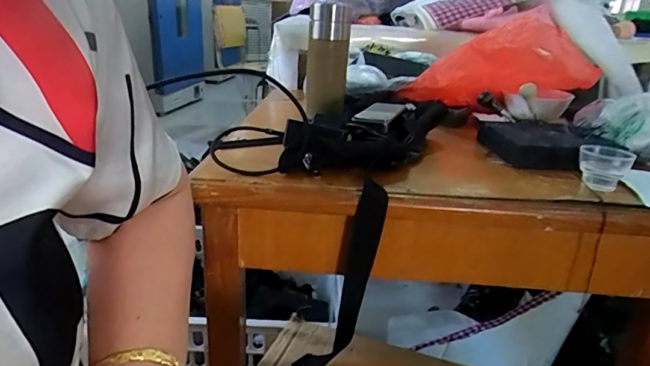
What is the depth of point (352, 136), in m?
0.587
